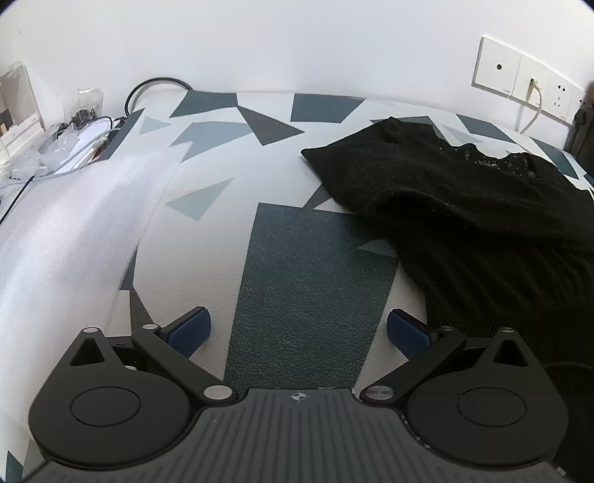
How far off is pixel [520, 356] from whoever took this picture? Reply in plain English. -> Pixel [520, 356] has a depth from the camera of 6.5 cm.
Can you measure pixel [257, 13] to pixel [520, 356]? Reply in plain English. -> The real-world distance between pixel [257, 13] and pixel [520, 356] is approximately 46.6 cm.
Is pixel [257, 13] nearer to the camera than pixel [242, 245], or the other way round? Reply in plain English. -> Of pixel [257, 13] and pixel [242, 245], the one nearer the lens is pixel [242, 245].
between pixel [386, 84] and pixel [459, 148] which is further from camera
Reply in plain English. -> Of pixel [386, 84] and pixel [459, 148], the more remote from the camera is pixel [386, 84].
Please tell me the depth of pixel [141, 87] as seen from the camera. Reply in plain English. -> Pixel [141, 87] has a depth from the camera of 38.2 cm.
